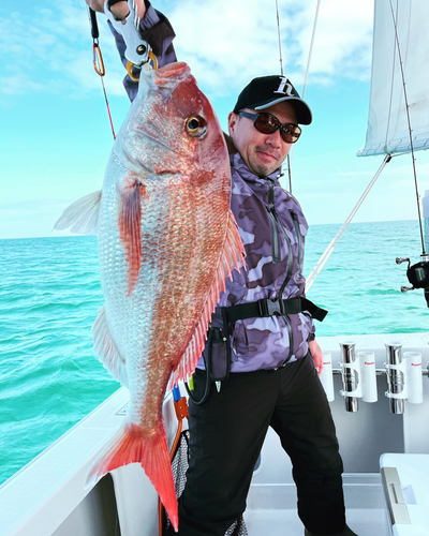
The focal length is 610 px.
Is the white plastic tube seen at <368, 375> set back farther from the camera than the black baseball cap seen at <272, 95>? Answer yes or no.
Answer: Yes
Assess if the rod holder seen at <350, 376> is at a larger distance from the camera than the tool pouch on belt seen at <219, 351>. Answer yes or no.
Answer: Yes
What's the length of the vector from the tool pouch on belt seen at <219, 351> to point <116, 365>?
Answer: Approximately 40.0 cm
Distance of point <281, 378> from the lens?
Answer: Approximately 184.6 cm
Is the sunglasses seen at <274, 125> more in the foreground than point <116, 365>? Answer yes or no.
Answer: No
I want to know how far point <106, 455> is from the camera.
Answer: Approximately 141.1 cm
